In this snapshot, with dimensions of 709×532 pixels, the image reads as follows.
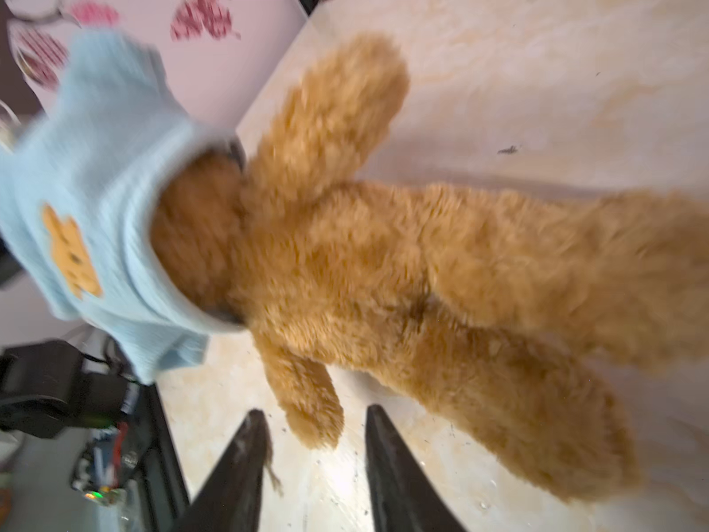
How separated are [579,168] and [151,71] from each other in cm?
27.2

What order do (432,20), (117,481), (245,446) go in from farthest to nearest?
(432,20) > (117,481) > (245,446)

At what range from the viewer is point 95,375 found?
1.158ft

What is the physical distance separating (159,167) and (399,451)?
10.8cm

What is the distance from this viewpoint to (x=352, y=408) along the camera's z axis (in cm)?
24.2

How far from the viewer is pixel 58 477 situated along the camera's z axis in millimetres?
409

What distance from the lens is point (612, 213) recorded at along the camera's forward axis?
10.0 cm

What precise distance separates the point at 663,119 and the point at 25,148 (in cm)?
35.1

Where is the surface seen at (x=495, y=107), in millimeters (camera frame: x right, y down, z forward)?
(127, -136, 288)

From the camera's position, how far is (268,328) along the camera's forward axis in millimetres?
134

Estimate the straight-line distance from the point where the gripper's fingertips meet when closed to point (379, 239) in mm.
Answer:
65

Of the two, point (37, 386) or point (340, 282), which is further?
point (37, 386)

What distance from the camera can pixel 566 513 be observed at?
170mm

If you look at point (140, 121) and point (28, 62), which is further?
point (28, 62)

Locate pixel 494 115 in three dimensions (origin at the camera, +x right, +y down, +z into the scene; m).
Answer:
(0.125, -0.128, 0.286)

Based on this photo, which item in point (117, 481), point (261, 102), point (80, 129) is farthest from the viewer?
point (261, 102)

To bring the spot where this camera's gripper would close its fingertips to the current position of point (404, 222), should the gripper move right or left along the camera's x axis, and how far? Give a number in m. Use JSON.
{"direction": "right", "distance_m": 0.033}

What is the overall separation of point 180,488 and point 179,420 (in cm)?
6.6

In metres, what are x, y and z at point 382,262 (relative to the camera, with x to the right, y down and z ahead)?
(0.010, -0.001, 0.117)

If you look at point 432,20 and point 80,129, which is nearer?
point 80,129

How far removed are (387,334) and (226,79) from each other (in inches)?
27.35

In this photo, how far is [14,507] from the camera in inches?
17.30

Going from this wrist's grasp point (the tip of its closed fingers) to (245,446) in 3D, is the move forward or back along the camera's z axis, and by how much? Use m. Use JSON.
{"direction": "back", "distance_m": 0.021}

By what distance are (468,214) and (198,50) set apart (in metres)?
0.689

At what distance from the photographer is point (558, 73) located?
0.887 feet

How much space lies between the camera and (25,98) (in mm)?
406

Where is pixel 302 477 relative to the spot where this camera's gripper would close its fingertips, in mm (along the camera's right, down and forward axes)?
(-28, 110, 144)
